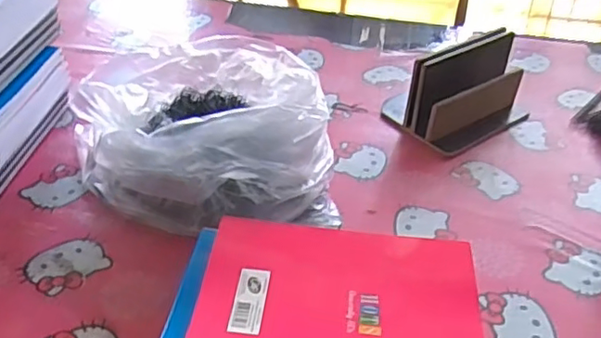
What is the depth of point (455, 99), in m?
0.840
